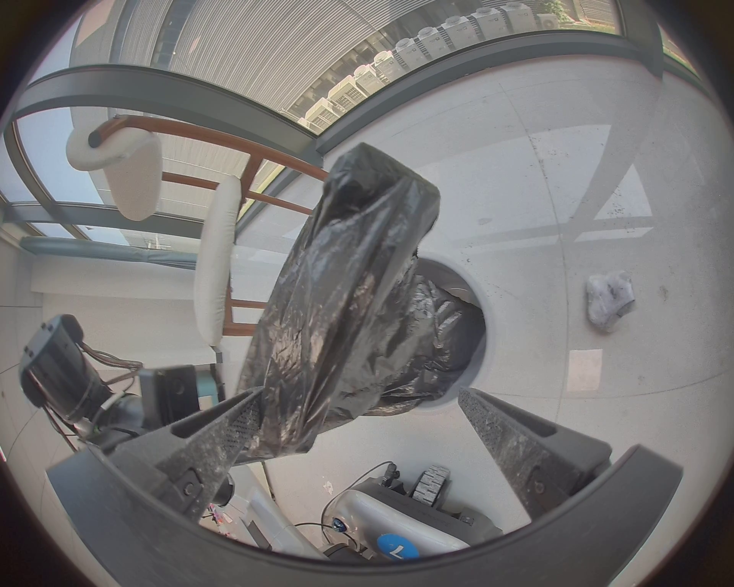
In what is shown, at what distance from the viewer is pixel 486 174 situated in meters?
0.390

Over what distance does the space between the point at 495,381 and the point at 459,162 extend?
21.60 inches

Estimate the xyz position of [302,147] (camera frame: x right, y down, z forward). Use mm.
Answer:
(-272, -648, 734)

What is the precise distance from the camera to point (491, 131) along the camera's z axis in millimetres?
367

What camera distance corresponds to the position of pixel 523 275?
1.133 ft

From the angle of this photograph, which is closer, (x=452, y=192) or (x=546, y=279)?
(x=546, y=279)

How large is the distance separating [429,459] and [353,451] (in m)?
0.330

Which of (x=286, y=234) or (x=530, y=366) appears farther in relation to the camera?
(x=286, y=234)

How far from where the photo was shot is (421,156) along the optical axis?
504 millimetres

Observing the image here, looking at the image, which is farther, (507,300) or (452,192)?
(452,192)

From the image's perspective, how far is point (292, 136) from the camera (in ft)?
2.265

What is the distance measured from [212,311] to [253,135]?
71.2 cm

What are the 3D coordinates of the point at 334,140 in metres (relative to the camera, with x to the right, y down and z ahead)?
(-0.130, -0.663, 0.717)

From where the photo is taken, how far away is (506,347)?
362 mm

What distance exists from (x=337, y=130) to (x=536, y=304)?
36.00 inches

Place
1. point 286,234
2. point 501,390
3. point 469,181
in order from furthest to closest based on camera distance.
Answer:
point 286,234
point 469,181
point 501,390

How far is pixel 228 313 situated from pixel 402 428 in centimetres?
55.3

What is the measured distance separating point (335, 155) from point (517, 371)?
100.3 centimetres

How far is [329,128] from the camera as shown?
71.3 centimetres

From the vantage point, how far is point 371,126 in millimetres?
633

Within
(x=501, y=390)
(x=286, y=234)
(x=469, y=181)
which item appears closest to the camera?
(x=501, y=390)

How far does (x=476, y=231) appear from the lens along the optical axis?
414 millimetres

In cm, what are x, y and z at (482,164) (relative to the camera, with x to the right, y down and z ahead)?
(29.4, -32.3, 39.4)
